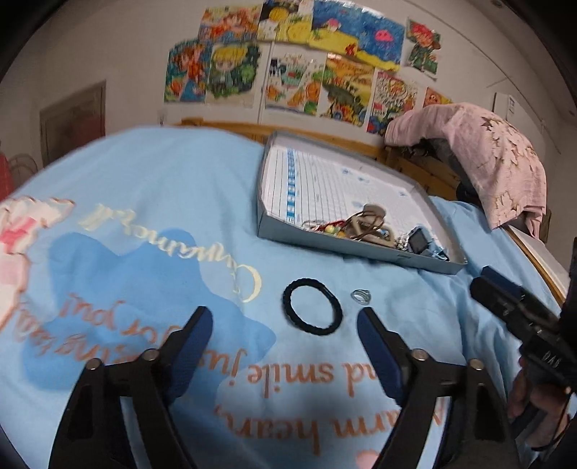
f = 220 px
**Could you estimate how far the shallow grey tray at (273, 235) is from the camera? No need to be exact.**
The shallow grey tray at (273, 235) lies at roughly 229 millimetres from the camera.

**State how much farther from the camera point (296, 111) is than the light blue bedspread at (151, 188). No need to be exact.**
Point (296, 111) sits deeper in the scene than the light blue bedspread at (151, 188), by 729 millimetres.

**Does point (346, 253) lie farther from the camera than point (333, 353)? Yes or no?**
yes

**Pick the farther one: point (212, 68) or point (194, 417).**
Comparing point (212, 68) with point (194, 417), the object at greater depth is point (212, 68).

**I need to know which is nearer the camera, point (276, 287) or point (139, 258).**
Looking at point (276, 287) and point (139, 258), the camera sits closer to point (139, 258).

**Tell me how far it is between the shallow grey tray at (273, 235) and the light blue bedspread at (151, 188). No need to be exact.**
The segment joining the shallow grey tray at (273, 235) and the light blue bedspread at (151, 188) has a length of 144 millimetres.

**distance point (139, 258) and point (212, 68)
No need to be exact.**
Between point (139, 258) and point (212, 68), the distance is 1115 millimetres.

